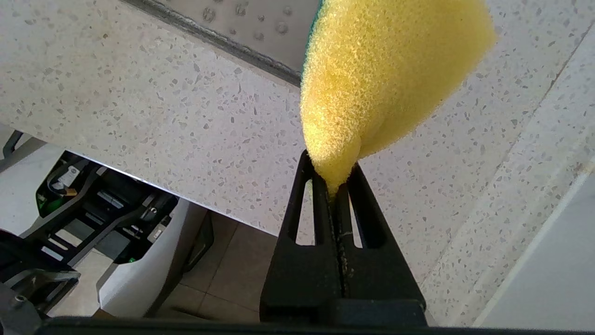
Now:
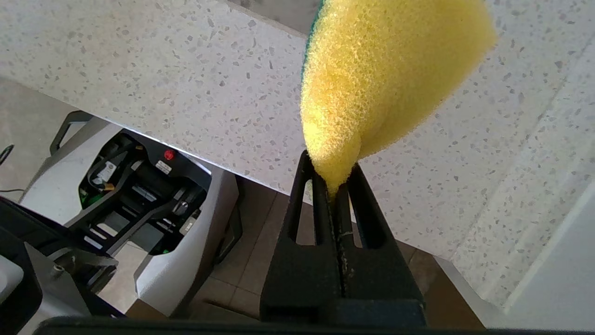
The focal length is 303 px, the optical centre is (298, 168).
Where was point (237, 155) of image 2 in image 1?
[219, 195]
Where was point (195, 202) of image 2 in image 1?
[164, 208]
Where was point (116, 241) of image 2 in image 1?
[79, 252]
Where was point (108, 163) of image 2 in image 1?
[70, 167]
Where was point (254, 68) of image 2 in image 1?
[238, 113]
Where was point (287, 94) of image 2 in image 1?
[270, 139]
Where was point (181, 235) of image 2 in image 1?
[149, 243]
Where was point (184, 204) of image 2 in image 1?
[153, 209]
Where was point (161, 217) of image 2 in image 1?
[128, 224]
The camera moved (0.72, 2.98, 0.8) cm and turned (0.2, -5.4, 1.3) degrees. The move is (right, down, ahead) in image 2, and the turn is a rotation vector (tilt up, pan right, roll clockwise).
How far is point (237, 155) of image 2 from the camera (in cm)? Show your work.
In image 1: (219, 195)
Lens distortion: small
With the camera's turn undone = (219, 195) rotated by (-0.2, 5.4, -1.3) degrees = (249, 197)
Shift in y = 197 - 155 = 42 px
Pixels from centre = 197 - 168 = 29 px
Depth = (focal length · move down - pixels from centre · move ahead) / shift = (303 · 2.98 - 29 · 0.8) / 42 = (902.94 - 23.2) / 42 = 879.74 / 42 = 20.9 cm
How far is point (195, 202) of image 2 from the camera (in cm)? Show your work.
In image 1: (164, 208)
Lens distortion: small
With the camera's turn undone = (164, 208) rotated by (-0.2, 5.4, -1.3) degrees = (198, 210)
Shift in y = 210 - 202 = 8 px, too small to triangulate
Depth by eye ≈ 101.7 cm
